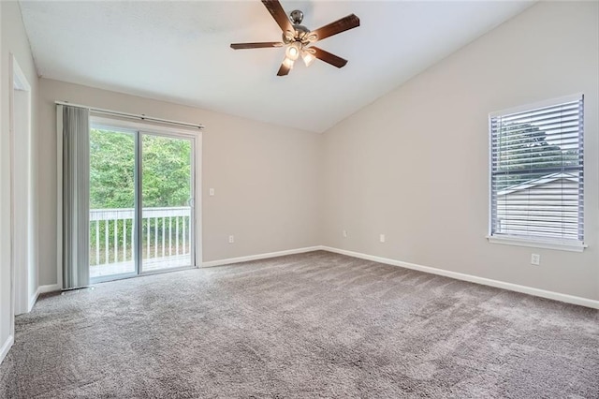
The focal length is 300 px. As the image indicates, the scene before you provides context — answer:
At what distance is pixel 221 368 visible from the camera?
1.94 meters

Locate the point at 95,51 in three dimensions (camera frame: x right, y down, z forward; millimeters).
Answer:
(-2126, -1550, 3084)

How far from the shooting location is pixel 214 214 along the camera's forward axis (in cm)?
470

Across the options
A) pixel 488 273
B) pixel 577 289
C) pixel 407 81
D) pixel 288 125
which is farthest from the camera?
pixel 288 125

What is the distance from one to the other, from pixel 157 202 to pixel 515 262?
4.74 meters

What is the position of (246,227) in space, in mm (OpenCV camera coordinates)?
(-908, 474, 5070)

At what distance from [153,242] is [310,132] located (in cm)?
350

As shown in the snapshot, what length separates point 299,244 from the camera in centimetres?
585

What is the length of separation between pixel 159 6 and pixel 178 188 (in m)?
2.47

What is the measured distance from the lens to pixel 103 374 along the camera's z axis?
188cm

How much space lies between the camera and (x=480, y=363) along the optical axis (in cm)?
200

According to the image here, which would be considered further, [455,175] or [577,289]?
[455,175]

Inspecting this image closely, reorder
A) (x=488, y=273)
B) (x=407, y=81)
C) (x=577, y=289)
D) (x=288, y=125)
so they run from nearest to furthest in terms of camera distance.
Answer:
(x=577, y=289), (x=488, y=273), (x=407, y=81), (x=288, y=125)

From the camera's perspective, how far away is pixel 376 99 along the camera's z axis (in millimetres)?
4988

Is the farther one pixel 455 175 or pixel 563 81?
pixel 455 175

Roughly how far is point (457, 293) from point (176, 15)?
4.14 metres

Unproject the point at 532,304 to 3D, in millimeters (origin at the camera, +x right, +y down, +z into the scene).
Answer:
(2417, 1094, 3068)

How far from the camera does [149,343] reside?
2.27 meters

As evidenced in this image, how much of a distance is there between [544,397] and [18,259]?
4.16 metres

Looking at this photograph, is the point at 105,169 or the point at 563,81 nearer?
the point at 563,81

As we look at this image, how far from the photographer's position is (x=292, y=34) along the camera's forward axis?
2594mm

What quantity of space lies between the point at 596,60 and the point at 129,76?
16.6 feet

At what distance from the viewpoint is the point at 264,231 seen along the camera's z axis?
17.4ft
